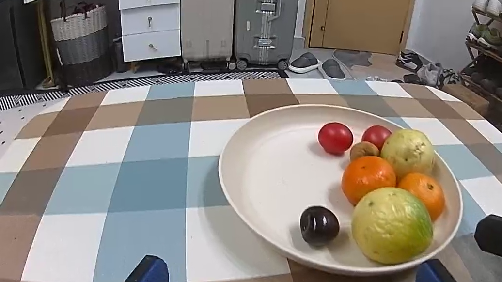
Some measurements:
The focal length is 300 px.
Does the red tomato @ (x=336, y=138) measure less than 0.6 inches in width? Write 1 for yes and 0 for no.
0
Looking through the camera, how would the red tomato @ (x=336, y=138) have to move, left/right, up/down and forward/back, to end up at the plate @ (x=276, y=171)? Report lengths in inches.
Left: 2.1 inches, down: 1.2 inches, back: 0.5 inches
